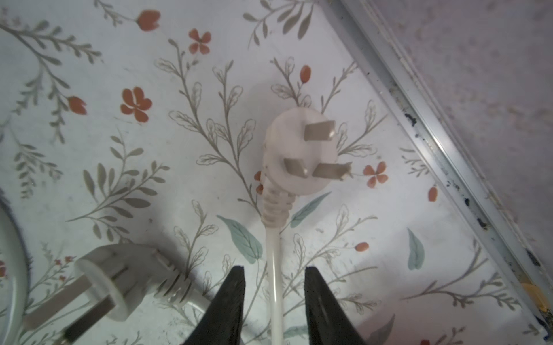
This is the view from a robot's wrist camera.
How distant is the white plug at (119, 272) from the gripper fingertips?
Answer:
0.073m.
